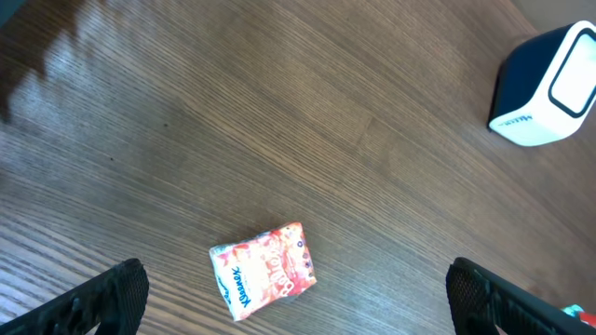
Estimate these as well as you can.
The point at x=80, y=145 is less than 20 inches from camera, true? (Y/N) Y.
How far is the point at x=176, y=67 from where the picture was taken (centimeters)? Its depth is about 24.5 centimeters.
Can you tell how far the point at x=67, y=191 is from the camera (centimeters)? 21.2 centimeters or so.
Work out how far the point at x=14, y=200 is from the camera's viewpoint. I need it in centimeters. I'd estimate 20.0 centimeters.
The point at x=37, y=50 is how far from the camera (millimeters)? 210 millimeters, roughly.
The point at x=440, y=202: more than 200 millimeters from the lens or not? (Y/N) Y.
